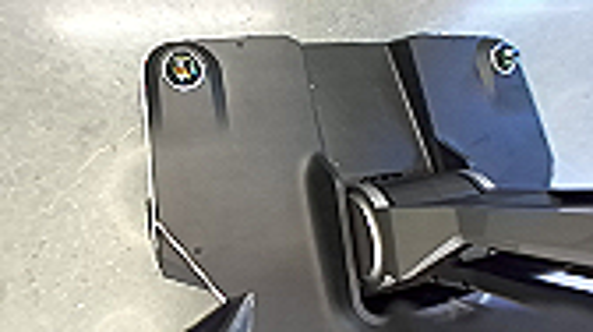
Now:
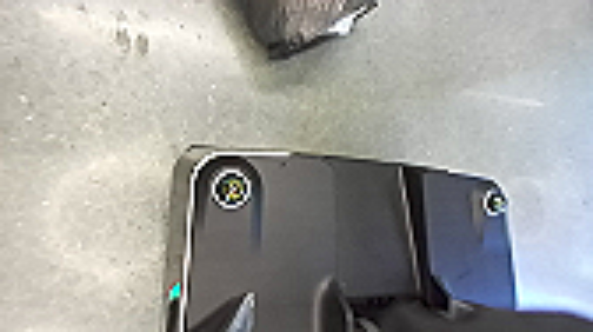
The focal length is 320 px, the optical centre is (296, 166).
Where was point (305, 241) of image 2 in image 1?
[279, 119]
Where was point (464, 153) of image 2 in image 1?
hidden
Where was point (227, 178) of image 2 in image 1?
[175, 58]
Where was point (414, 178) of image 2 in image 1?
[402, 47]
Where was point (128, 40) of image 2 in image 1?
out of view
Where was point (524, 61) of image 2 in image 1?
out of view
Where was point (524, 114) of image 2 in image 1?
out of view
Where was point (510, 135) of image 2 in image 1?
[528, 21]
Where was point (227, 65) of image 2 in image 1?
out of view
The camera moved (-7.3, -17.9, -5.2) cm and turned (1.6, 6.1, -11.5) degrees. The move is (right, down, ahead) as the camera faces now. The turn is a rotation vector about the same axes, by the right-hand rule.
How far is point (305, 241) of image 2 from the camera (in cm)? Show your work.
In image 1: (279, 119)
Lens distortion: small
Corrected for the turn = (279, 119) rotated by (-1.6, -6.1, 11.5) degrees = (254, 122)
Shift in y = 122 − 241 = -119 px
Pixels from centre = 122 − 166 = -44 px
Depth = (focal length × move down − pixels from centre × move ahead) / shift = (320 × (-17.9) − (-44) × (-5.2)) / (-119) = (-5728 − 228.8) / (-119) = -5956.8 / (-119) = 50.1 cm
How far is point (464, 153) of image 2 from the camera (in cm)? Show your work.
In image 1: hidden, so can't triangulate
Estimated depth ≈ 108.8 cm
